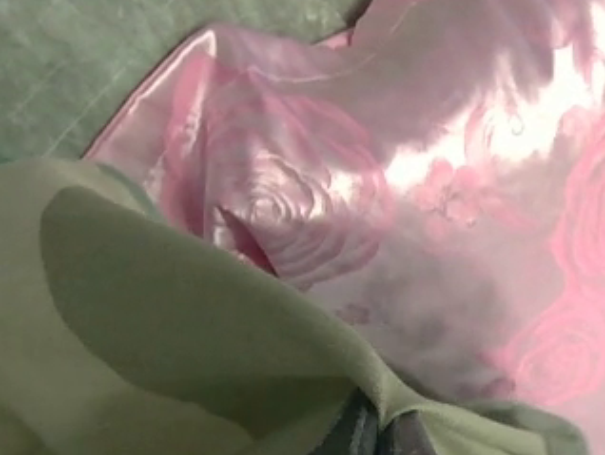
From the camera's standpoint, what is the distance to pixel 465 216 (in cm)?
42.8

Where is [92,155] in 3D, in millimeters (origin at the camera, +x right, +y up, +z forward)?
(-103, 35, 395)

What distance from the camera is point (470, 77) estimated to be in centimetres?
42.9

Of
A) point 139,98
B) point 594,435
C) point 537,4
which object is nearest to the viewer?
point 139,98

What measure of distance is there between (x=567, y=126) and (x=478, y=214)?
0.266 feet

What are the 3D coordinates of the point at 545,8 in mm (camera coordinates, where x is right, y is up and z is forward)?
(150, 136, 461)

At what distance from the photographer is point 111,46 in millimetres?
399

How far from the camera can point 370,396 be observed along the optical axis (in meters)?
0.14

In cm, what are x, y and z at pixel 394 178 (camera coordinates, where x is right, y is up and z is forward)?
(5.1, 2.7, 40.9)

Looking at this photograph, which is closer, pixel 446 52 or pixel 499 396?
pixel 446 52

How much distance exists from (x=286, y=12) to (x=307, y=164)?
116 millimetres

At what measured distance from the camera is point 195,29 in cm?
42.9

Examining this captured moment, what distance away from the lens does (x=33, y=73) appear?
374 millimetres

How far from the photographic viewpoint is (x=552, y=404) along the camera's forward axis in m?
0.52

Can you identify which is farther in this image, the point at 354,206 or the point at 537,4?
the point at 537,4

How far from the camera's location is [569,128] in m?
0.45

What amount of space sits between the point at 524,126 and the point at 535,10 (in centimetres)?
8.0

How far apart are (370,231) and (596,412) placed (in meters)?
0.27

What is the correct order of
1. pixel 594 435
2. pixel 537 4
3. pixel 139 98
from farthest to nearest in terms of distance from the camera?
1. pixel 594 435
2. pixel 537 4
3. pixel 139 98

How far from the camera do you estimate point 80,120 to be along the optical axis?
392 mm

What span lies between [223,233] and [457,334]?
0.16m

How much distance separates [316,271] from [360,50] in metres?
0.14
